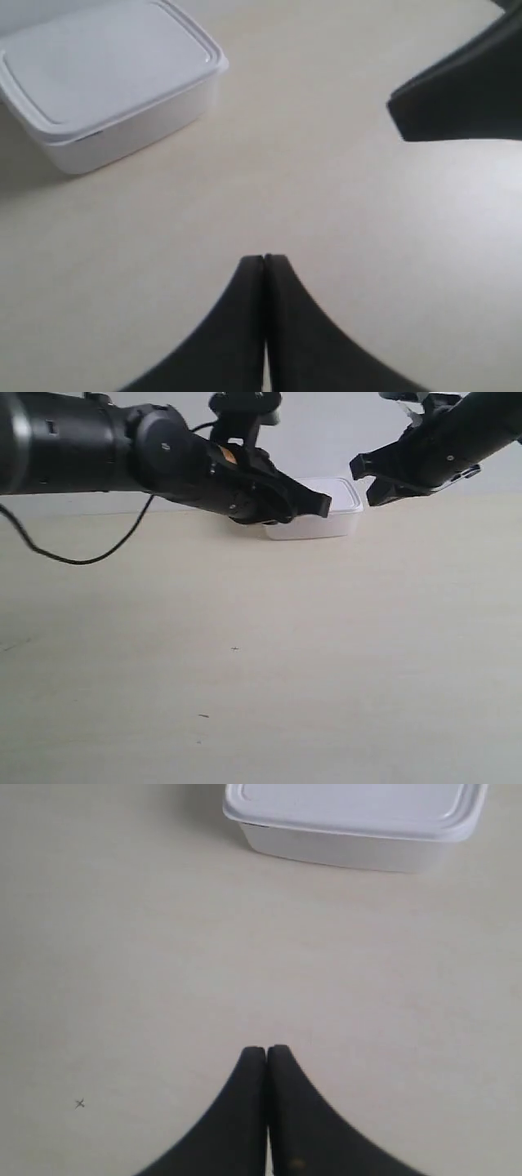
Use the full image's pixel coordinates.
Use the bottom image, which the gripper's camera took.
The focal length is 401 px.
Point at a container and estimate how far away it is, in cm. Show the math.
Pixel: (355, 821)
Opposite edges: (241, 828), (475, 828)
Apparent size = 475 - 241 = 234 px
Real size ≈ 18.0 cm
Depth = focal length × real size / apparent size = 401 × 18.0 / 234 = 30.8 cm
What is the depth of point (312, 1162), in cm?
6.3
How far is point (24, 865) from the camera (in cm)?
46.3
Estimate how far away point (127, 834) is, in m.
0.45
